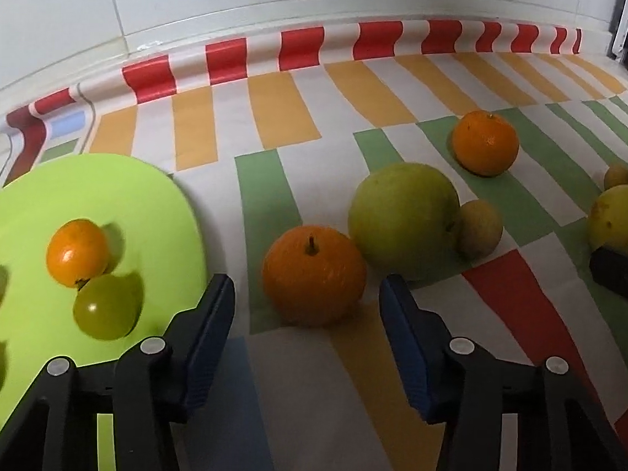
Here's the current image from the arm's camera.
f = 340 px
Does the large orange at pixel (311, 269) stay within the width that fits between gripper fingers opened to 8.6 cm? Answer yes or no.
=> yes
Direction check: does moving the green plate at pixel (143, 212) to the green apple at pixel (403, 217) mean going left or right in the image?
=> right
Seen in the photo, is the green plate at pixel (143, 212) positioned left or right of the large orange at pixel (311, 269)?
=> left
